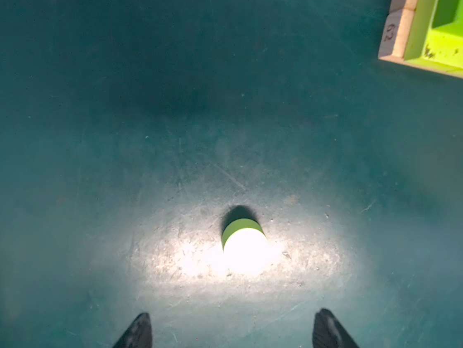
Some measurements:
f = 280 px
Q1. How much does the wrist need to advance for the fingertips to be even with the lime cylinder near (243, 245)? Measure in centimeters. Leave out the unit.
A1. 7.2

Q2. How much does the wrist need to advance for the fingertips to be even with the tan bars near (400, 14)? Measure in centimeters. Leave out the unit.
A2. 11.7

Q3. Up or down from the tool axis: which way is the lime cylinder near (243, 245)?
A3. down

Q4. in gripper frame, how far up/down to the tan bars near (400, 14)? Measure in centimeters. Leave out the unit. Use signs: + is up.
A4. 8.5

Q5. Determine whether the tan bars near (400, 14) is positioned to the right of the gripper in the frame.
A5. yes

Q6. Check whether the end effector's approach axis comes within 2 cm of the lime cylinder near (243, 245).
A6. no

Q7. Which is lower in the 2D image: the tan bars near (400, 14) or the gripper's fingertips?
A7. the gripper's fingertips

